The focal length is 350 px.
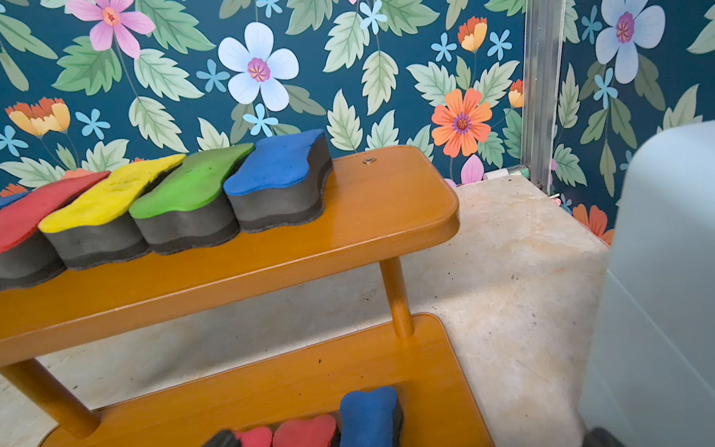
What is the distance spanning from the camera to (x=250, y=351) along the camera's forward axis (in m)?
0.312

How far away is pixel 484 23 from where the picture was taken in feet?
1.433

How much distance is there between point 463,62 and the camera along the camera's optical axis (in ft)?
1.493

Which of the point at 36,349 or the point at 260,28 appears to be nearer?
the point at 36,349

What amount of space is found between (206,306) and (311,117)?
0.360 m

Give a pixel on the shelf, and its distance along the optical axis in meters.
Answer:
(388, 202), 0.172 meters

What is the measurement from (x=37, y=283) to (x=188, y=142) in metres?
0.340

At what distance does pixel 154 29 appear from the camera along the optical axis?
434mm

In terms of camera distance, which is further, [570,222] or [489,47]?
[489,47]

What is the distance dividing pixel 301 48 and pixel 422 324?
337 mm

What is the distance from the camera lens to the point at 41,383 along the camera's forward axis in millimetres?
239

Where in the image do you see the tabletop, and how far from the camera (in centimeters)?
(508, 278), 31.2 centimeters

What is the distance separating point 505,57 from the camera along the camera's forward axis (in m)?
0.454

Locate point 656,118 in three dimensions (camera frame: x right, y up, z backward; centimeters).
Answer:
(29.0, 9.5, -31.1)

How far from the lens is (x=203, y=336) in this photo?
0.344m

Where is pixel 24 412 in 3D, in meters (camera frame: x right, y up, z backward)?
(-0.269, -0.145, -0.314)

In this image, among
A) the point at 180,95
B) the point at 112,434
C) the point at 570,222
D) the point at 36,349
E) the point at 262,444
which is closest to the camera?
the point at 36,349

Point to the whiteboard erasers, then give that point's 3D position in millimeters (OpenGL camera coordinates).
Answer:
[188,197], at (-73, 10, -165)

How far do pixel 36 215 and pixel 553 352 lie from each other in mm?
311

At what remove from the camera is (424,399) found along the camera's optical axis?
23.0 cm
